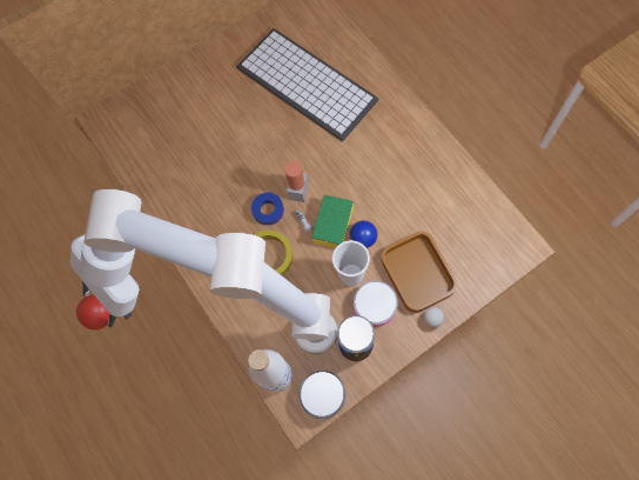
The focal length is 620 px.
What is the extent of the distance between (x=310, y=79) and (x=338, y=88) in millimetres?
67

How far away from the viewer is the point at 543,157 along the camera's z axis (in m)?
2.22

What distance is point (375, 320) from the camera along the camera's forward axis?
46.17 inches

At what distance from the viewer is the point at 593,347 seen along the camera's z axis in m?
2.00

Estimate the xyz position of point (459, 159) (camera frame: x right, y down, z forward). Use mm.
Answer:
(300, -172, 1306)

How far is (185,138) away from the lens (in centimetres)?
135.8

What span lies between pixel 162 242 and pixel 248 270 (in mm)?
121

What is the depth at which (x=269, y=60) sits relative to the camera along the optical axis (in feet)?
4.56

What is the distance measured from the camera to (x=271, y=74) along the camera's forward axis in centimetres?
137.8

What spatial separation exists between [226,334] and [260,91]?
54.2cm

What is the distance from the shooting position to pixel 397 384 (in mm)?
2001

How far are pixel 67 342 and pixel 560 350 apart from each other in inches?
63.90

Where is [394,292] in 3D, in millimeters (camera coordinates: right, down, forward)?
(144, 100, 1190)

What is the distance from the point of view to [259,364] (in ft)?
3.17

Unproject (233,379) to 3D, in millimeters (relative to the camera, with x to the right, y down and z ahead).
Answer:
(-277, 449, 2038)

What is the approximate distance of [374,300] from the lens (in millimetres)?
1185

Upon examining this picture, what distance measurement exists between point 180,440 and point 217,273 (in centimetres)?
140.8

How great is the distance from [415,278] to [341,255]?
0.16 m
